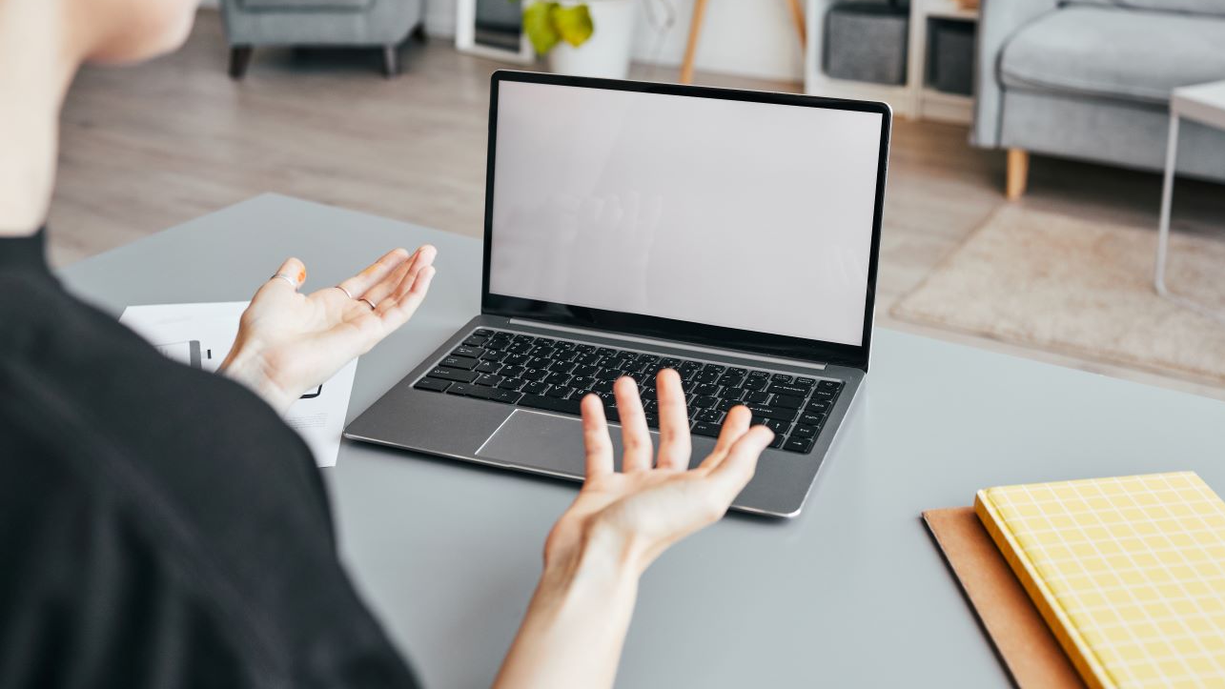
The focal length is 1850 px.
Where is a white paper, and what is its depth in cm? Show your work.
Position in the image: (215, 342)
Endpoints: (131, 307), (342, 424)
Apparent size = √((342 − 131)² + (424 − 307)²) = 241 px
Physical size ≈ 16.5 cm
Distance = focal length × physical size / apparent size = 1850 × 16.5 / 241 = 126.7 cm
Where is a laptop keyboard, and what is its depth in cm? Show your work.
Position in the image: (601, 371)
Endpoints: (439, 363), (830, 408)
Apparent size = √((830 − 439)² + (408 − 363)²) = 394 px
Physical size ≈ 26.3 cm
Distance = focal length × physical size / apparent size = 1850 × 26.3 / 394 = 123.5 cm
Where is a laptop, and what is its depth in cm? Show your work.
Position in the image: (659, 276)
Endpoints: (346, 433), (886, 177)
Apparent size = √((886 − 346)² + (433 − 177)²) = 598 px
Physical size ≈ 40.7 cm
Distance = focal length × physical size / apparent size = 1850 × 40.7 / 598 = 125.9 cm
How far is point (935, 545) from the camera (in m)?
1.14
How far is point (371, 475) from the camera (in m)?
1.18
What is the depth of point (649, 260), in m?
1.27
